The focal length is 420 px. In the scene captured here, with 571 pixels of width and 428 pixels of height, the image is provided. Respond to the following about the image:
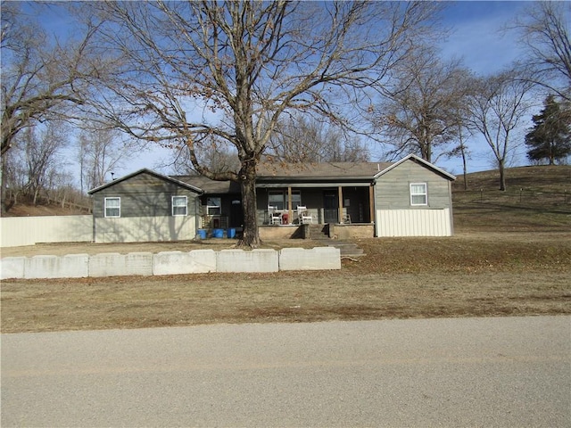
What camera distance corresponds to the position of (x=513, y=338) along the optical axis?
550cm

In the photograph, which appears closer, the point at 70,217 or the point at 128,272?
the point at 128,272

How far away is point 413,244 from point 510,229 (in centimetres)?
1208

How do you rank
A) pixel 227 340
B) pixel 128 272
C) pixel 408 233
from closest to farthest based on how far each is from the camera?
pixel 227 340, pixel 128 272, pixel 408 233

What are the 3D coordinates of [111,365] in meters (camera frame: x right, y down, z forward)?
(-1.98, 1.73, 4.80)

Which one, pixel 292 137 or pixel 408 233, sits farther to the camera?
pixel 408 233

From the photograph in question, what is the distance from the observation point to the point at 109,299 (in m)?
8.98

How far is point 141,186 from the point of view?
25516 mm

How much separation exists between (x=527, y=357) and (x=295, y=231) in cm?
1864

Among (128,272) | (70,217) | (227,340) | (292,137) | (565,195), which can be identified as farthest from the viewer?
(565,195)

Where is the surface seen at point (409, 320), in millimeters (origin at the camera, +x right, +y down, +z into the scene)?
(1918, 1643, 6484)

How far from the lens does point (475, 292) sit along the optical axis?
9.00 meters

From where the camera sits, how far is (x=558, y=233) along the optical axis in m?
22.6

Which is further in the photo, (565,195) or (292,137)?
(565,195)

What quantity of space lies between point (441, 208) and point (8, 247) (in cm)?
2579

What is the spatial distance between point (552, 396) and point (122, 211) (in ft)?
81.9

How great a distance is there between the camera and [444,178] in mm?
24938

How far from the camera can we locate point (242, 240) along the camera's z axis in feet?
57.2

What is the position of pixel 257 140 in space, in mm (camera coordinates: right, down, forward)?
(-1097, -2873, 16422)

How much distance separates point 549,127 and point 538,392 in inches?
1277

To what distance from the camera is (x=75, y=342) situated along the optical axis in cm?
572

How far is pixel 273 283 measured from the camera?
10664 mm

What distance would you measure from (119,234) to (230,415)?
2391 cm
